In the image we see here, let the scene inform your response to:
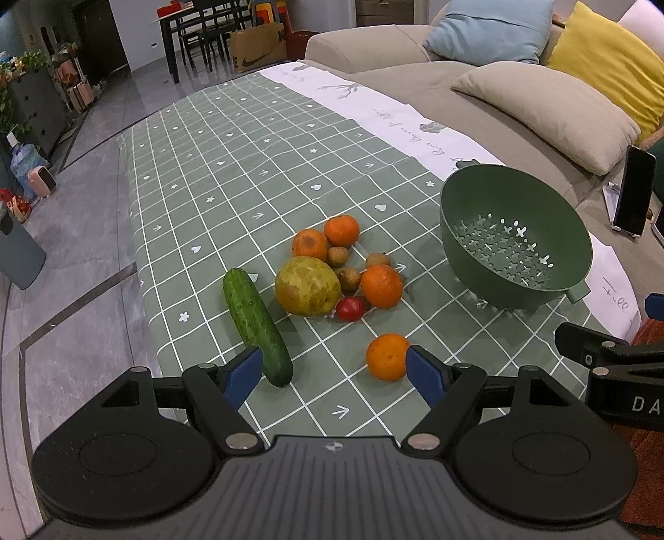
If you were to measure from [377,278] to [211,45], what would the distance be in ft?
12.265

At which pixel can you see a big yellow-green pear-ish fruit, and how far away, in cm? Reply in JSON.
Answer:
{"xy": [307, 285], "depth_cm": 29.2}

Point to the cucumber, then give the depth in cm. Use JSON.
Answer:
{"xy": [256, 325], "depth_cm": 29.3}

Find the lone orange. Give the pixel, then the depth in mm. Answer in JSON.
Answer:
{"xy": [387, 356], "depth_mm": 267}

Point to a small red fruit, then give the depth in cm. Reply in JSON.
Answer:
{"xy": [350, 308], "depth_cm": 31.4}

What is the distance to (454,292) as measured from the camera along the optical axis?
33.6 cm

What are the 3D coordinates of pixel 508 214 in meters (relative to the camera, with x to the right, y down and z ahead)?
(0.246, -0.088, 0.382)

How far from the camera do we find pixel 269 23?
1.855 metres

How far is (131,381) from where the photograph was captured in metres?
0.076

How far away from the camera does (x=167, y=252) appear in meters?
0.406

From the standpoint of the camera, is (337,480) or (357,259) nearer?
(337,480)

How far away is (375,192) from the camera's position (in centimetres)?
44.1

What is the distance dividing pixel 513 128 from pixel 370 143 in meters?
0.347

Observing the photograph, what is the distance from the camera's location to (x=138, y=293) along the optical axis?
0.882 meters

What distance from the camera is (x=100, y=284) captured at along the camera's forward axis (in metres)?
0.915

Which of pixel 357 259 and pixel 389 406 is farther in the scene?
pixel 357 259

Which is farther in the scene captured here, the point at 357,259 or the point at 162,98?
the point at 162,98

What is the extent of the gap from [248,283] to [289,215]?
0.135m

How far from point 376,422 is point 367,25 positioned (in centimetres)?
367.8

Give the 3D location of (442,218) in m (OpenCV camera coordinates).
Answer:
(0.110, -0.059, 0.296)

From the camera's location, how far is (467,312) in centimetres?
32.0
